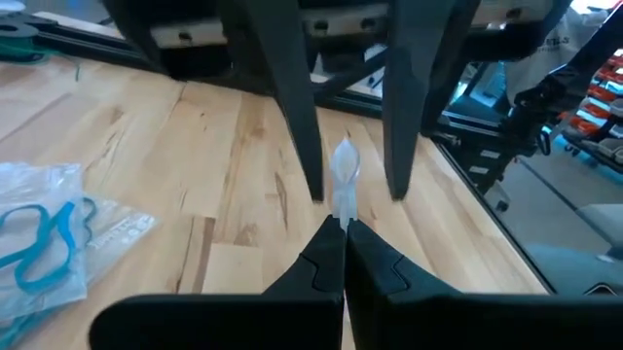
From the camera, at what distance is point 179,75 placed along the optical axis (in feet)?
0.529

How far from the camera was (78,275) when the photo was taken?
214 mm

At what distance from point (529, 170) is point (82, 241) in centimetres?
290.0

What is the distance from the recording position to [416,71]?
11.0 cm

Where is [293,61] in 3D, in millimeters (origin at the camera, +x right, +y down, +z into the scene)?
(-7, -42, 112)

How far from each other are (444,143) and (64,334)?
632 mm

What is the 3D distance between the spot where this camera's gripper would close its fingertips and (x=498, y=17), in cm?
11.3

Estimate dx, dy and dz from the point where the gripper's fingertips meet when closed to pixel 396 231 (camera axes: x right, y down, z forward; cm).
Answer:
(8.4, 4.3, 25.2)

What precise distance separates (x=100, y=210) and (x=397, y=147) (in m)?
0.276

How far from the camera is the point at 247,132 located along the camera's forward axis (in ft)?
1.474

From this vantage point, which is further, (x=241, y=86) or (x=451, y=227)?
(x=241, y=86)

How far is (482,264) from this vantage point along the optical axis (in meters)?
0.354

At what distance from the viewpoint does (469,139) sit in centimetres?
66.1

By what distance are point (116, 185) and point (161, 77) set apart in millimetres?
277

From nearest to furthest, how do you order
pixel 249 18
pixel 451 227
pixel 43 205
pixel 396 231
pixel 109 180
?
pixel 249 18, pixel 43 205, pixel 109 180, pixel 396 231, pixel 451 227

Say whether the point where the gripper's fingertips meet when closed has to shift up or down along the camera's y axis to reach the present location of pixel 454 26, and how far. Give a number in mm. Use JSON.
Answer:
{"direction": "up", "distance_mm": 76}

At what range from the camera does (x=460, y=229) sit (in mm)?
397

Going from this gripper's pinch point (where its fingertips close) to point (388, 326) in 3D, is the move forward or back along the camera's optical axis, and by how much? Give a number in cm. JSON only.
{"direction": "back", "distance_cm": 5.1}

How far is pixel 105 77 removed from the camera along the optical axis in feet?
1.532

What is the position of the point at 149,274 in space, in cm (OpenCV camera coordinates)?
(-12.6, 7.4, 24.0)

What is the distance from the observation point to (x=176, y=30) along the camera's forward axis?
137mm

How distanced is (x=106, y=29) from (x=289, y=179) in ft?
1.601

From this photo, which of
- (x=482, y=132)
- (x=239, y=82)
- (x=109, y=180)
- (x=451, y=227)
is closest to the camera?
(x=109, y=180)

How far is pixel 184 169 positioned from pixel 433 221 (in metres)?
0.305

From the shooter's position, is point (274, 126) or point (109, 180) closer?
point (109, 180)

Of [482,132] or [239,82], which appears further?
[482,132]

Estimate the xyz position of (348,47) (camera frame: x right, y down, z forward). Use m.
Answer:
(0.016, -0.063, 0.150)
